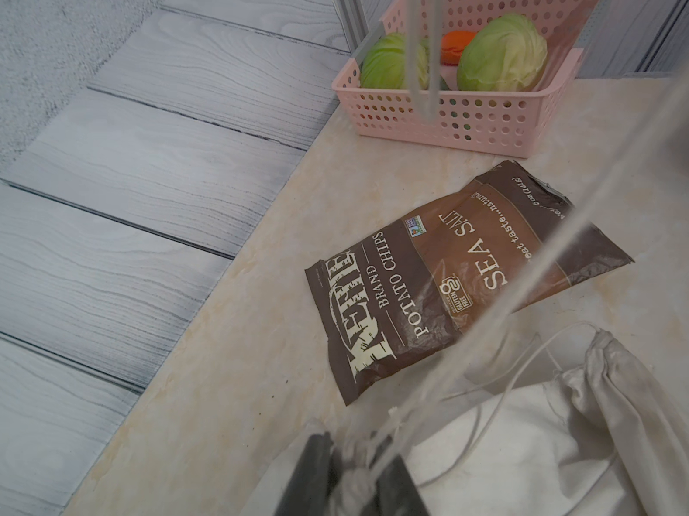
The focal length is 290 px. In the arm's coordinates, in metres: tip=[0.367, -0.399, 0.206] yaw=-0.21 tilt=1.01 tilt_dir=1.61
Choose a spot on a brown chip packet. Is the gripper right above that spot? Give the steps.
Brown chip packet: pixel (407, 288)
Going straight down, the gripper lands at: (421, 444)
Offset right in the image ≈ 0.008 m (as if seen from straight overhead; perspective puts the point's pixel left of the landing spot)
Offset up in the image ≈ 0.120 m
Image right, in the arm's axes = (cos(yaw), sin(yaw)) = (cos(-0.21), sin(-0.21)) = (0.978, -0.208)
Image up, in the arm's axes = (-sin(yaw), cos(yaw)) = (0.208, 0.978)
Move = offset right × image right + offset up × image up = 0.008 × (0.978, -0.208) + 0.120 × (0.208, 0.978) = (0.033, 0.116) m
Goal = tip + move = (0.367, -0.399) + (0.033, 0.116) = (0.400, -0.283) m
Distance to move = √(0.033² + 0.116²) = 0.121 m
Lined up (within 0.02 m)? 0.121 ≥ 0.02, so no
